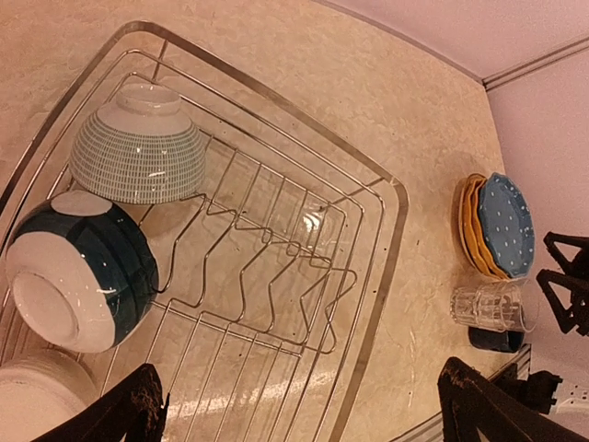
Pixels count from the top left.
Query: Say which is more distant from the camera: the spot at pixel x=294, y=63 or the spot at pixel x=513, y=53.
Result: spot at pixel x=513, y=53
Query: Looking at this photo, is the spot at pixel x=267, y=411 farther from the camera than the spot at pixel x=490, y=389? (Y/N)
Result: Y
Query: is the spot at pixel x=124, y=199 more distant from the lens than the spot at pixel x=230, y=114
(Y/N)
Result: N
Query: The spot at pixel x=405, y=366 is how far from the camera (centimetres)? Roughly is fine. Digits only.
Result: 43
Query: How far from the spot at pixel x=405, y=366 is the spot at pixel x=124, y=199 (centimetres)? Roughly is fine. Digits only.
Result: 43
